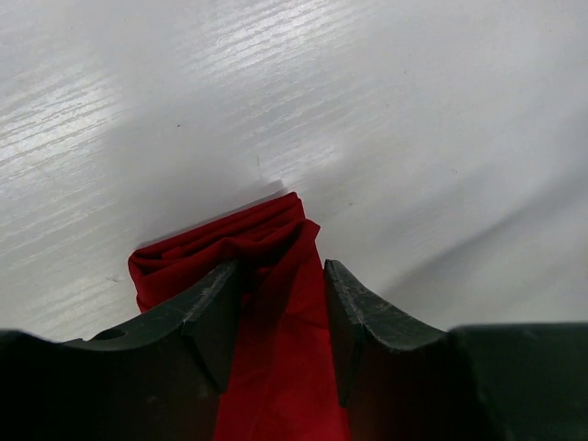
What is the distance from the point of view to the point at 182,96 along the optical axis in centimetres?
13.1

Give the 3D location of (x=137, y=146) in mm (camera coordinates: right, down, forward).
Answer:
(-59, -29, 132)

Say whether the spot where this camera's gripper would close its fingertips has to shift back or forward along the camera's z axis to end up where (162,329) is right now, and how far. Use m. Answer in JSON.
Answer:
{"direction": "back", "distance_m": 0.072}

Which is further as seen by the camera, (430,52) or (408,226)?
(408,226)

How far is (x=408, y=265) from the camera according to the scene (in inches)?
7.99

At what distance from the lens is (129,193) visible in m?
0.137

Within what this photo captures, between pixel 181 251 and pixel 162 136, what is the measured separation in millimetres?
46

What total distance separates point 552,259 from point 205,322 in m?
0.261

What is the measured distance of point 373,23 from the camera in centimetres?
14.7

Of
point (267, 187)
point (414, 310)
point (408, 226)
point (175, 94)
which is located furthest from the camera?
point (414, 310)

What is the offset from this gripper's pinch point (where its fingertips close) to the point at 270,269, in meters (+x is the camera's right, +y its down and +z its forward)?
(-0.005, 0.002, 0.004)

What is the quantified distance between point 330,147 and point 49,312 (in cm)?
13.5

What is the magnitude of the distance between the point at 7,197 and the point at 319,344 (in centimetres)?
14.1

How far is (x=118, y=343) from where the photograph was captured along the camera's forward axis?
0.065 metres

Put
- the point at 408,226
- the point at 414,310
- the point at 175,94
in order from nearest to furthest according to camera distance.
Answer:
the point at 175,94
the point at 408,226
the point at 414,310

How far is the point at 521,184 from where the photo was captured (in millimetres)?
212

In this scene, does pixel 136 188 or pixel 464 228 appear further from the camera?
pixel 464 228

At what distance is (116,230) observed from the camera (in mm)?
140

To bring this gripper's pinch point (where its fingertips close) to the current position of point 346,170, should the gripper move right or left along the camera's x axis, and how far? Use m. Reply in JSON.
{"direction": "right", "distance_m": 0.029}

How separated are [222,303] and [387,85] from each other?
11.8cm

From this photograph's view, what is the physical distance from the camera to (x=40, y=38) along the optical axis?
0.365 ft

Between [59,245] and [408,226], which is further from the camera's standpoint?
[408,226]

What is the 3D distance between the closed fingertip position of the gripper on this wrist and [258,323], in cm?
3.1

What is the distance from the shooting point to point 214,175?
146 mm

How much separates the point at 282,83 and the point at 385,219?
8.5 centimetres

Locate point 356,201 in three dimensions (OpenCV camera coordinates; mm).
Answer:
(29, -12, 175)

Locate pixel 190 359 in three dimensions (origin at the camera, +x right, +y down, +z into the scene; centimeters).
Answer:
(-2.3, 2.9, 7.8)
